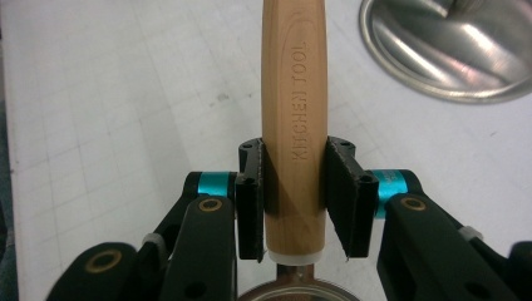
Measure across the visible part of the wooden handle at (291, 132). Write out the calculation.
True size ≈ 2.2 cm
Edges: (262, 132), (326, 132)
Apparent size = 326 - 262 = 64 px
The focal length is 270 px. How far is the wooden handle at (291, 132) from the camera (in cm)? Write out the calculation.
Depth = focal length × true size / apparent size = 270 × 2.2 / 64 = 9.3 cm
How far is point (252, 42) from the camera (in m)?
0.225
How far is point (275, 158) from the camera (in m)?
0.093
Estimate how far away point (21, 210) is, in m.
0.183
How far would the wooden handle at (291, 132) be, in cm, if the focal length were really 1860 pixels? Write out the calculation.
Depth = focal length × true size / apparent size = 1860 × 2.2 / 64 = 63.9 cm
